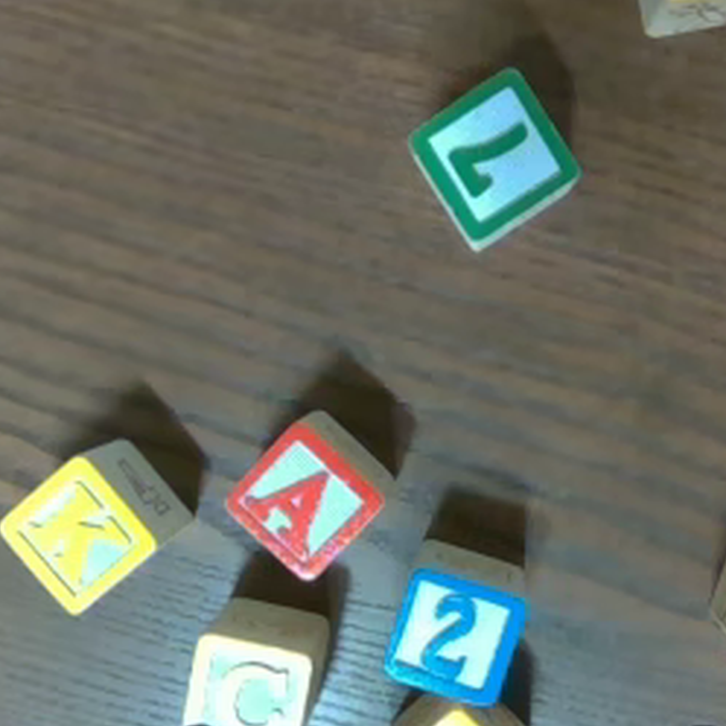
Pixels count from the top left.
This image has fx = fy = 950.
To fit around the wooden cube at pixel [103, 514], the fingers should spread 0.039 m.
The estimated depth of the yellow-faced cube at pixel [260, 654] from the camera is 0.236 m.
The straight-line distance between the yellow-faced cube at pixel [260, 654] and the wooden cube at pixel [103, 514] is 0.052 m.
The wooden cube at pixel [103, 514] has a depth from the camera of 0.233 m.
